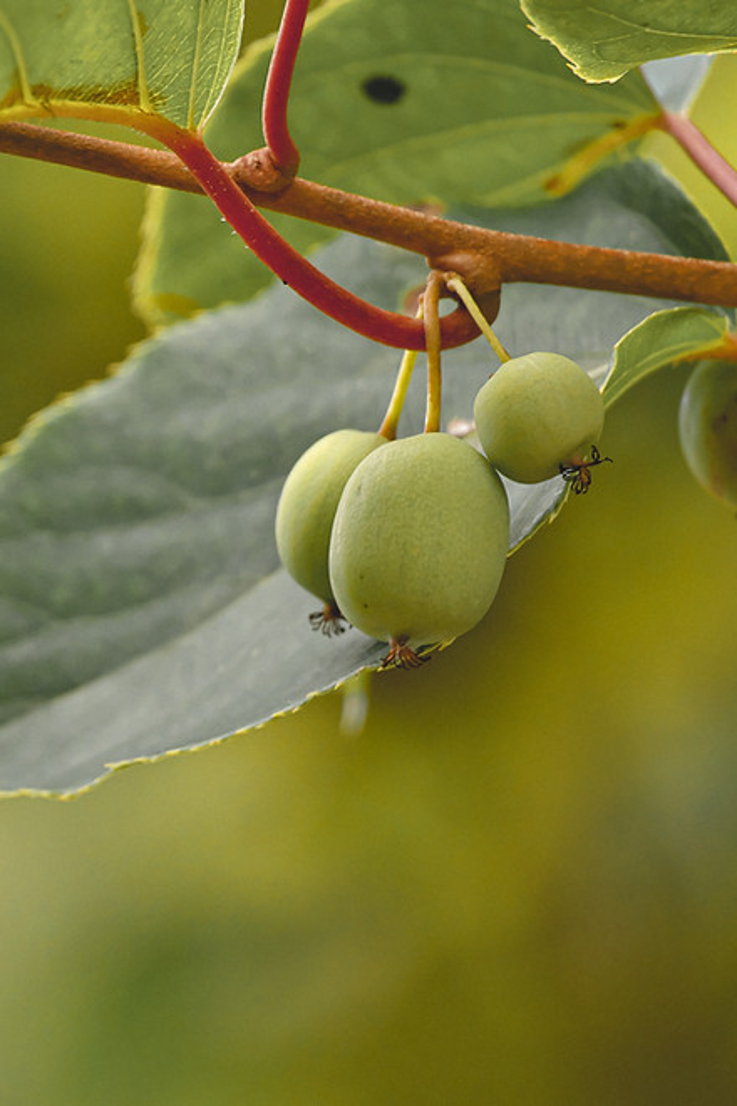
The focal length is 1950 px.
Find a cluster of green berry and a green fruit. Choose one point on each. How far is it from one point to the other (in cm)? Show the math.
Cluster of green berry: pixel (431, 508), depth ≈ 22.3 cm
Green fruit: pixel (419, 540), depth ≈ 22.3 cm
Gap in the image plane ≈ 0.4 cm
Depth gap = 22.3 - 22.3 = 0.0 cm
Straight-line distance = √(gap in the image plane² + depth gap²) = √(0.4² + 0.0²) = 0.4 cm
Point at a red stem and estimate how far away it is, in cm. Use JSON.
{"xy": [298, 265], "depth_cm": 22.5}
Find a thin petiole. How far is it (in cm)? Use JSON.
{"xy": [476, 315], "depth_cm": 23.2}
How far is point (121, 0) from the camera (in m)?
0.219
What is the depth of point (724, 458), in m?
0.274
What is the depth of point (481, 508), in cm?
22.5
